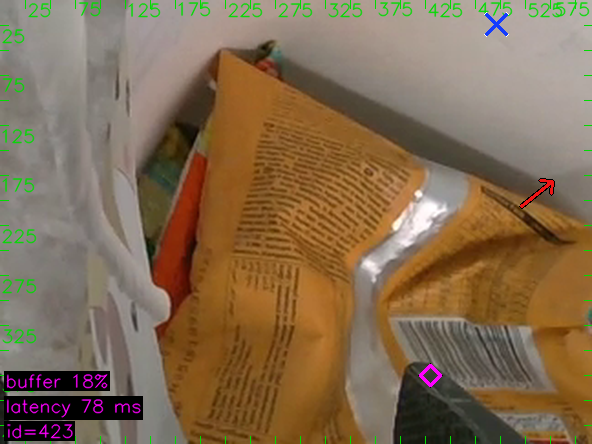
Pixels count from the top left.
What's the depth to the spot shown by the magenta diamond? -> The spot shown by the magenta diamond has a depth from the camera of 92 mm.
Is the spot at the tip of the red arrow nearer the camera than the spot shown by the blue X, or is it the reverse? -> Looking at the spot at the tip of the red arrow and the spot shown by the blue X, what sits nearer the lens is the spot shown by the blue X.
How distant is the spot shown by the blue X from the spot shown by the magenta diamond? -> Straight-line distance, the spot shown by the magenta diamond to the spot shown by the blue X: 143 mm.
